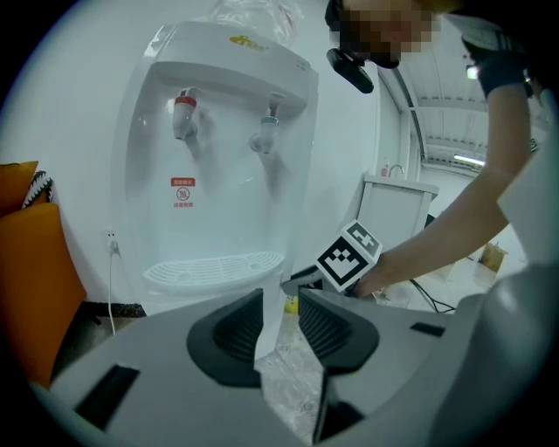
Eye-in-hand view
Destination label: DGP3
Compared to the dispenser located at (219, 175), how much farther from the lens is pixel (378, 154), in m? Answer in JSON.

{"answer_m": 0.727}

Please give distance of pixel (378, 154) from the dispenser located at (219, 175). Give it in m. Answer in JSON.

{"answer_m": 1.317}

Pixel (207, 222) is how far from pixel (252, 285), in m? Answer in JSON.

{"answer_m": 0.133}

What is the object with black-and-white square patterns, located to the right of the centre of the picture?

A cube with fiducial markers

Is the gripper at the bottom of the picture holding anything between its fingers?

No, there is nothing visible between the gripper's two black fingers.

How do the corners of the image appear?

The corners are darkened, as is typical of a wide-angle fisheye lens.

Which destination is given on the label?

DGP3

